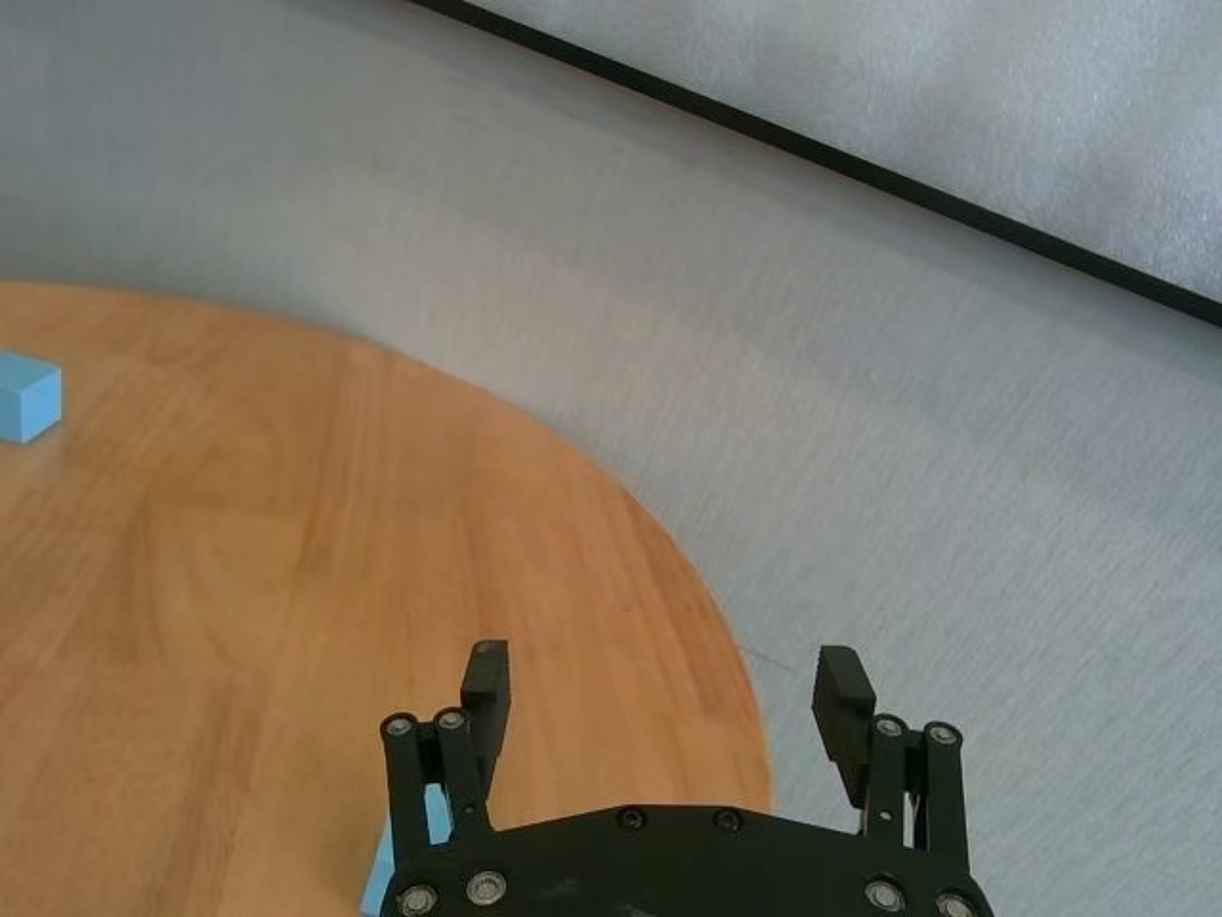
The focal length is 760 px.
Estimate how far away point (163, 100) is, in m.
0.567
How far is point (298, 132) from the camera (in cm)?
54.8
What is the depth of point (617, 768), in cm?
31.8
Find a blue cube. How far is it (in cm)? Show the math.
Position in the image: (31, 383)
Edges: (31, 358), (31, 438)
Apparent size = 438 - 358 = 80 px
Physical size ~ 4.0 cm
Depth = focal length * physical size / apparent size = 760 * 4.0 / 80 = 38.0 cm
